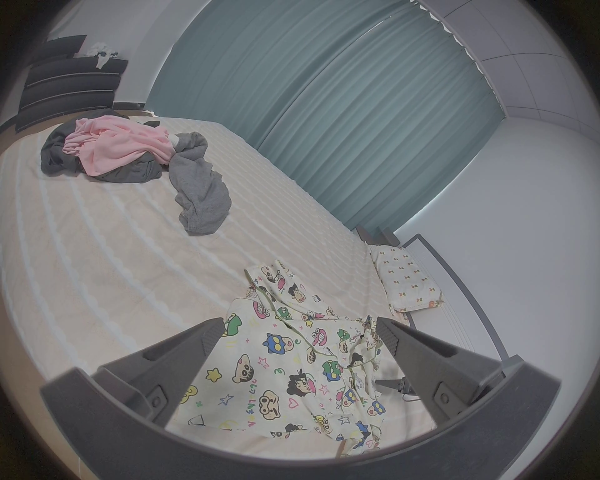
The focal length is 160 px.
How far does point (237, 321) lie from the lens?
0.27 metres

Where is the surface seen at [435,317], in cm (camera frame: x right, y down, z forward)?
(87.4, 50.2, 78.5)

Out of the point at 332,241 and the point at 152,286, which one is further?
the point at 332,241

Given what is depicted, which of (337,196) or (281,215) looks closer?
(281,215)

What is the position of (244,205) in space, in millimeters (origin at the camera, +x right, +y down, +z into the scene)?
(-196, -123, 555)

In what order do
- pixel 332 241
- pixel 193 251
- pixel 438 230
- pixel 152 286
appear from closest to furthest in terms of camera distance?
pixel 152 286 < pixel 193 251 < pixel 332 241 < pixel 438 230

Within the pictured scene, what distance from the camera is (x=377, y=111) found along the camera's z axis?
1107 millimetres

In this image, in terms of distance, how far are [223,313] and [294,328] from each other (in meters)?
0.15

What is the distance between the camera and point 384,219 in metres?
1.69

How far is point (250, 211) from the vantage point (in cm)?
55.8

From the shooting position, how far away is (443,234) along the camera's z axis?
43.32 inches

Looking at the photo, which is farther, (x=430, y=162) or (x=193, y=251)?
(x=430, y=162)

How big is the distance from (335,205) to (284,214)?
1.01 meters

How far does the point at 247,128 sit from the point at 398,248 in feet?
5.78

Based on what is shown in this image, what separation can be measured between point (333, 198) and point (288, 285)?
52.82 inches

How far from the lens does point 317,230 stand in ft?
2.83

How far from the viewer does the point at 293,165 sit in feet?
4.74

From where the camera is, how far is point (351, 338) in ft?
1.38

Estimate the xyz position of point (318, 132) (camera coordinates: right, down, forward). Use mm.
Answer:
(175, -949, 1271)

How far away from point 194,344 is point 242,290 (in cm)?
28.8

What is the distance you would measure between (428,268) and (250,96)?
2105 mm

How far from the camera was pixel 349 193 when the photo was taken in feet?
5.04

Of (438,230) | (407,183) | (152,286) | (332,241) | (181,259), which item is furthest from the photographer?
(407,183)
